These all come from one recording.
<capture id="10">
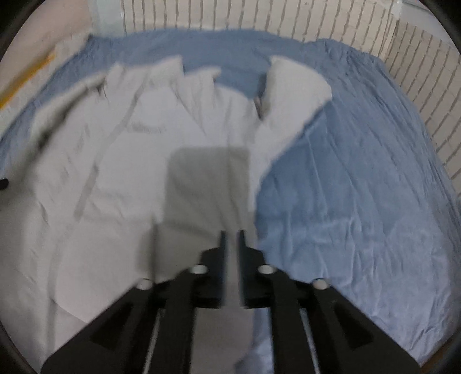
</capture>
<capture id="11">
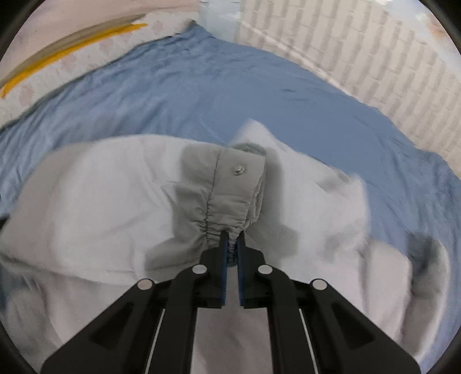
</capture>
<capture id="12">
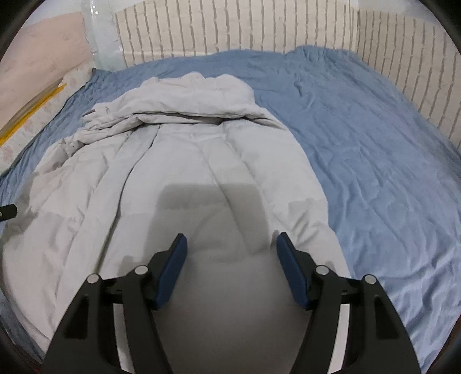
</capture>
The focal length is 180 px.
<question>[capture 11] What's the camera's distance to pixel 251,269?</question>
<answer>76 mm</answer>
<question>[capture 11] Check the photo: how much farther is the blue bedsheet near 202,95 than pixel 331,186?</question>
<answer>241 mm</answer>
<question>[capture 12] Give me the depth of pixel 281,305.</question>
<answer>100 mm</answer>
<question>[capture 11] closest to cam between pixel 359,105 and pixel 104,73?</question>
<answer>Pixel 104,73</answer>
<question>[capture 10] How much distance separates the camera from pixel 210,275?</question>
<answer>79 mm</answer>
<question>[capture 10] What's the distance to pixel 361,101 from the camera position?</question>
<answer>468 mm</answer>
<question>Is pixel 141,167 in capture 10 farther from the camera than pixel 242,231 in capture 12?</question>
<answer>Yes</answer>
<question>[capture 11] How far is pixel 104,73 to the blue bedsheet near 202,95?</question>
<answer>465 mm</answer>
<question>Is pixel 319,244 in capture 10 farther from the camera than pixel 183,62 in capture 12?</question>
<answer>No</answer>
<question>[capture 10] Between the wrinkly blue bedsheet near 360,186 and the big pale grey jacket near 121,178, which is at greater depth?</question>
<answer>The wrinkly blue bedsheet</answer>
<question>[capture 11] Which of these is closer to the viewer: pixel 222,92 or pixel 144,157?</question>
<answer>Pixel 144,157</answer>
